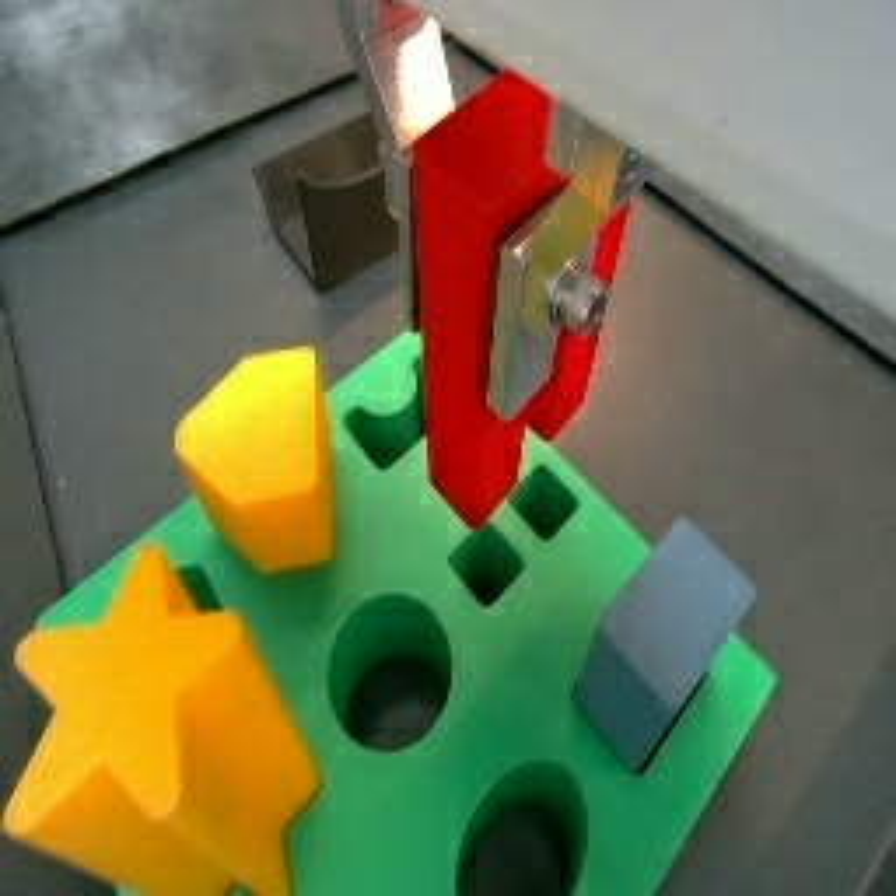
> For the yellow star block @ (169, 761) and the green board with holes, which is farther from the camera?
the green board with holes
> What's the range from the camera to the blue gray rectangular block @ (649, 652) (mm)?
about 180 millimetres
